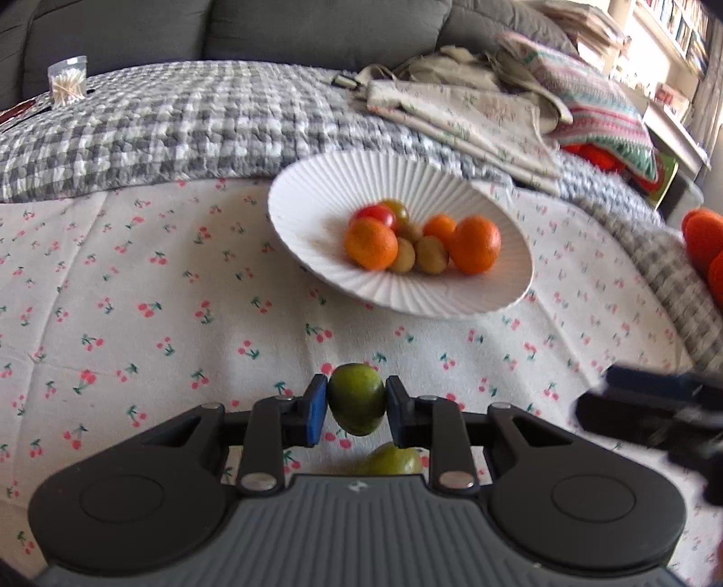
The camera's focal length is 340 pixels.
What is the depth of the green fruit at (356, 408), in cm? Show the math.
Real span ≈ 3.1 cm
Endpoints: (356, 363), (356, 435)
Span in the image = 435 − 363 = 72 px
Distance from the camera = focal length × real span ÷ span in the image = 340 × 3.1 ÷ 72 = 14.6 cm
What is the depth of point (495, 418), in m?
0.088
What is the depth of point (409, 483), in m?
0.061
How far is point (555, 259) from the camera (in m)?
0.325
